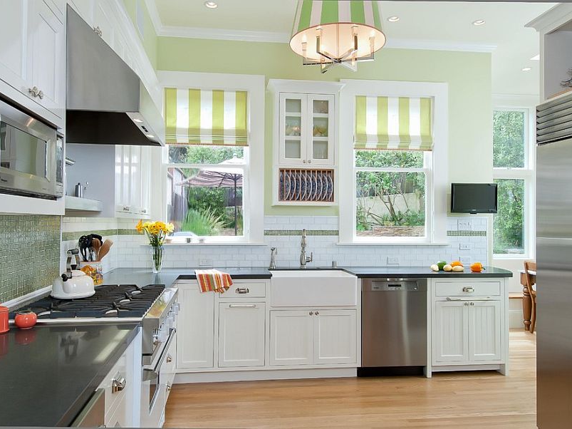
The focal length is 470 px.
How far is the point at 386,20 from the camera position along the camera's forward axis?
3.82 meters

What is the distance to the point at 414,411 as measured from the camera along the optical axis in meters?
3.07

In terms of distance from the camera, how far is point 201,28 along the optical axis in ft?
13.4

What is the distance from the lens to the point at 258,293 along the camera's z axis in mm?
3590

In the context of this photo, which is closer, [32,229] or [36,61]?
[36,61]

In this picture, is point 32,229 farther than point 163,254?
No

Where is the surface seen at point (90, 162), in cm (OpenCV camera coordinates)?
(-105, -28, 253)

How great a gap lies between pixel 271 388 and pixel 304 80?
253cm

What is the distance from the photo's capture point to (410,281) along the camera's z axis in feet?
12.1

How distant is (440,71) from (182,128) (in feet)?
7.98

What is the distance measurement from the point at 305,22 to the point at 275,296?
2624mm

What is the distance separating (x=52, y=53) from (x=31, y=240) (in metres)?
0.95

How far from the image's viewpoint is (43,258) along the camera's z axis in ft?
7.85

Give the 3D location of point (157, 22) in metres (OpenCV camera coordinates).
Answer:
(-1.07, -1.59, 3.91)

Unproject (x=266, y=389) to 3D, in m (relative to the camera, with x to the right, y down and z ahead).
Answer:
(-0.14, 1.28, 3.45)

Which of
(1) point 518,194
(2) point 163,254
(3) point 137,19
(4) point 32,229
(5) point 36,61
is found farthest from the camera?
(1) point 518,194

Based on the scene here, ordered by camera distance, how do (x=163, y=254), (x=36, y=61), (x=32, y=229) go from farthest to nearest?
(x=163, y=254), (x=32, y=229), (x=36, y=61)

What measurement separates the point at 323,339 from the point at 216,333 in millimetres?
824

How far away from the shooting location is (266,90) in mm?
4167

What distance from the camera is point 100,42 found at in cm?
196

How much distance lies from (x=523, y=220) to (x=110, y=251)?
4.88 metres

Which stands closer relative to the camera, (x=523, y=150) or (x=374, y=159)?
(x=374, y=159)

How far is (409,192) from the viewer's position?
4.44 m
